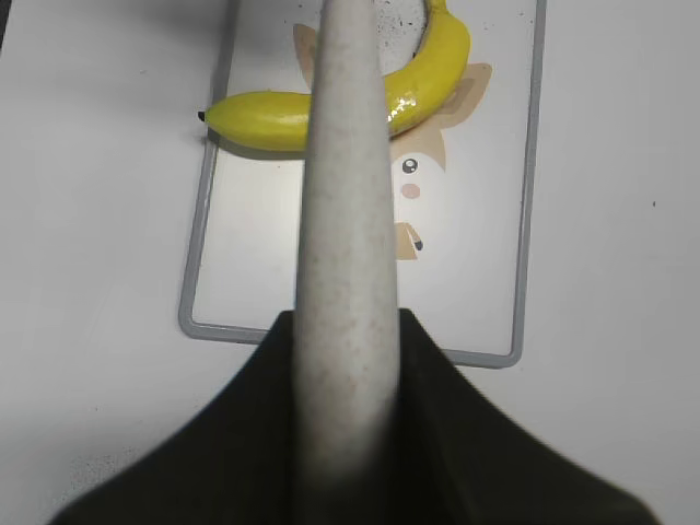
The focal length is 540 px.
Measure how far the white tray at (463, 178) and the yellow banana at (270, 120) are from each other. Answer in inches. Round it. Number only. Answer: 5
